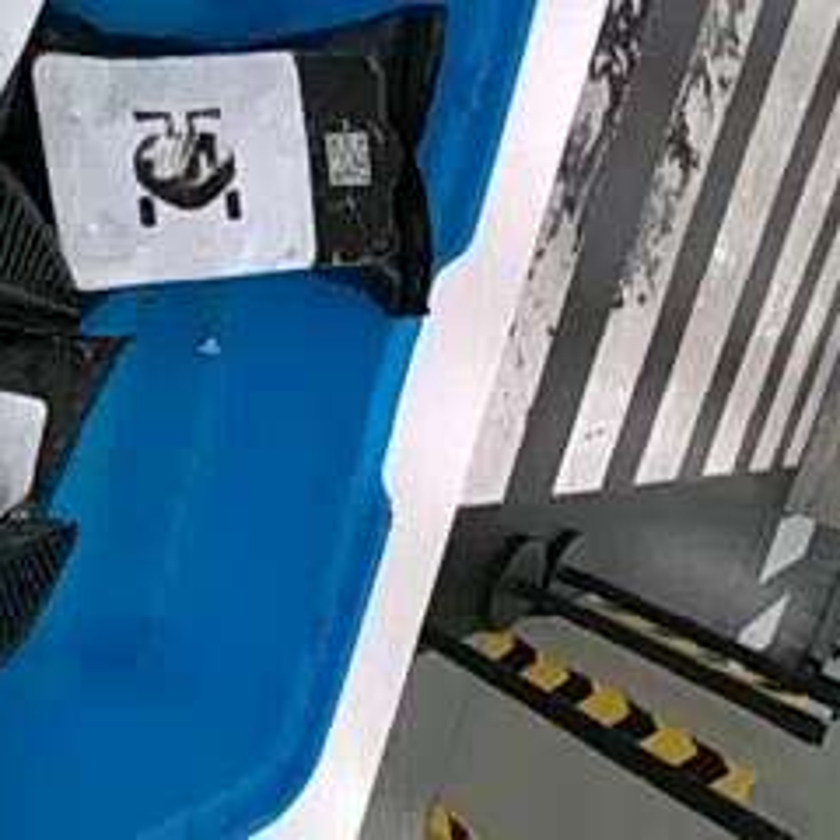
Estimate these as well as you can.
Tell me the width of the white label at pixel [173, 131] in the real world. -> About 2.6 inches.
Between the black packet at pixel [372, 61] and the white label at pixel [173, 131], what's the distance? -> Around 2.5 inches, point to point.
